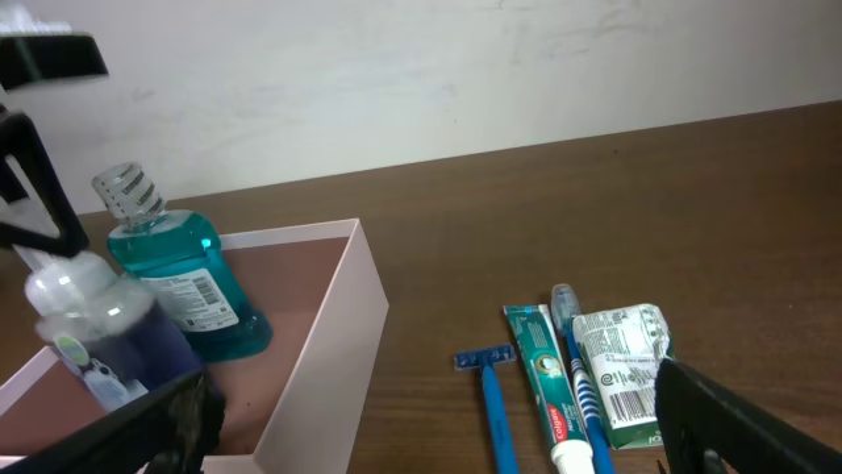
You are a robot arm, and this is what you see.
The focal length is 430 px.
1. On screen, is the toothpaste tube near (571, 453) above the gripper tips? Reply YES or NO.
NO
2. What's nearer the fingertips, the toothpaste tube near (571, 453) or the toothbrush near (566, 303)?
the toothpaste tube
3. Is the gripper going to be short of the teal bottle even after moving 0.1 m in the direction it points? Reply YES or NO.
YES
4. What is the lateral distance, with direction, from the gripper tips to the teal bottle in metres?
0.175 m to the left
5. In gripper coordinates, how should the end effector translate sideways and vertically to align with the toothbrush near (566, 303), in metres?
0.106 m to the right, then 0.101 m down
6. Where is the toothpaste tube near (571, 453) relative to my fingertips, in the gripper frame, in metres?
0.079 m to the right, then 0.122 m down, then 0.081 m forward
